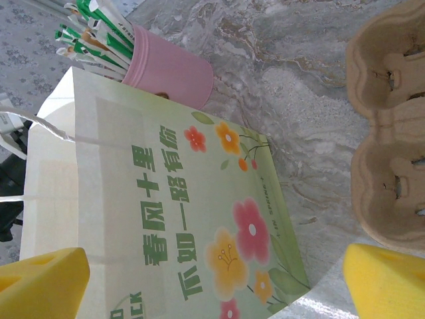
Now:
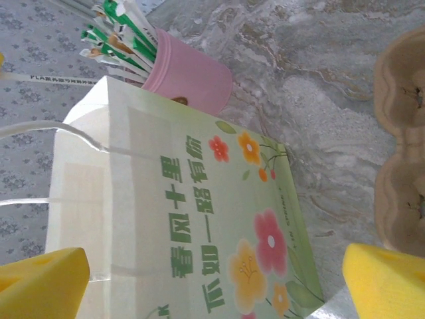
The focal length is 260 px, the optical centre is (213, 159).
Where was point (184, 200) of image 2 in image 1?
[157, 188]
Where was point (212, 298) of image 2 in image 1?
[188, 285]
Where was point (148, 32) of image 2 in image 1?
[124, 27]
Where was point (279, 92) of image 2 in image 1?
[258, 83]
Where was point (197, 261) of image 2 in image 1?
[172, 249]
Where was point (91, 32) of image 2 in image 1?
[65, 31]
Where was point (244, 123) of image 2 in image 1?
[226, 117]
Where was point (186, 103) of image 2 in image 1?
[167, 98]
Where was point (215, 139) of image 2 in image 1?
[191, 130]
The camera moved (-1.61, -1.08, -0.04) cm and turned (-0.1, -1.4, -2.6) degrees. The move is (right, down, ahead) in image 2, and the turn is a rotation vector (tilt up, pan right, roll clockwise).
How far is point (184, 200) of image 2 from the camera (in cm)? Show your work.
Same point in image 1: (157, 188)
Lens distortion: small
Without the rotation = (157, 188) rotated by (0.1, 1.4, 2.6) degrees = (162, 185)
Shift in x = 162 − 184 = -22 px
Pixels from centre = 162 − 213 = -51 px
Depth = (focal length × move right − pixels from centre × move ahead) ÷ shift = (260 × (-1.61) − (-51) × (-0.04)) ÷ (-22) = (-418.6 − 2.04) ÷ (-22) = -420.64 ÷ (-22) = 19.1 cm
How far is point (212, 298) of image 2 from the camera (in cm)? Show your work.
Same point in image 1: (188, 285)
Lens distortion: small
Without the rotation = (188, 285) rotated by (0.1, 1.4, 2.6) degrees = (189, 283)
Shift in x = 189 − 212 = -23 px
Pixels from centre = 189 − 213 = -24 px
Depth = (focal length × move right − pixels from centre × move ahead) ÷ shift = (260 × (-1.61) − (-24) × (-0.04)) ÷ (-23) = (-418.6 − 0.96) ÷ (-23) = -419.56 ÷ (-23) = 18.2 cm
